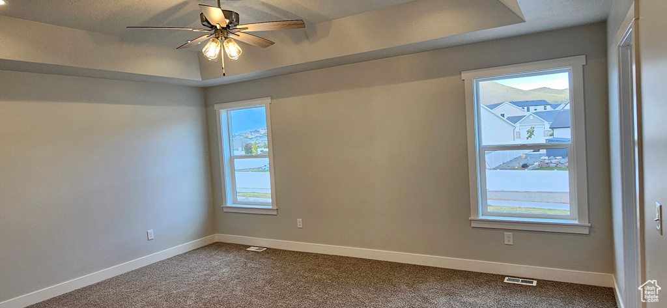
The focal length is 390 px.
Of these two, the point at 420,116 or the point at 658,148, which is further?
the point at 420,116

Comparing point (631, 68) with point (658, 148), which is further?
point (631, 68)

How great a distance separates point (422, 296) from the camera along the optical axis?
3291 millimetres

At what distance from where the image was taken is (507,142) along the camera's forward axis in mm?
3643

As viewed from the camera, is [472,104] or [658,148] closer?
[658,148]

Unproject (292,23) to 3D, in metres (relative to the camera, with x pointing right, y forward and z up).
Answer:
(-0.29, 2.72, 0.92)

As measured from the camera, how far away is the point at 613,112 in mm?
2793

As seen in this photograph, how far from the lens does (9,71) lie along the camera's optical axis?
3600 mm

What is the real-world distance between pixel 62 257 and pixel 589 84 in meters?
5.15

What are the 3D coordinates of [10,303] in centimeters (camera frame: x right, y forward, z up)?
(-293, 354, -136)

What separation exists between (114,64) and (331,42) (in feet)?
7.37

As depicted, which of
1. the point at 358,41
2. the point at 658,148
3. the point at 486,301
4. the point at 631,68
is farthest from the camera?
the point at 358,41

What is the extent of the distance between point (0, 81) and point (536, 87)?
4.84 metres

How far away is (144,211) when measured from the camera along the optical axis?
472 cm

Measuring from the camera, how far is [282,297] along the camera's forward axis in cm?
345

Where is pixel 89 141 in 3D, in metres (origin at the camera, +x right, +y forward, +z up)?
(-2.64, 4.21, 0.13)

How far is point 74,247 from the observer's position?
4023mm

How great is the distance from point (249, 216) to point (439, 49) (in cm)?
321

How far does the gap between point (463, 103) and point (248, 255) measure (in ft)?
9.99

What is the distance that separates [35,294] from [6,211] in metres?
0.82

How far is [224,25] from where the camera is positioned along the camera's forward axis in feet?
8.69

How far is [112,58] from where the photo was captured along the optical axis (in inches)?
156

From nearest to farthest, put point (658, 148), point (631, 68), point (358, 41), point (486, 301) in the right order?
point (658, 148)
point (631, 68)
point (486, 301)
point (358, 41)
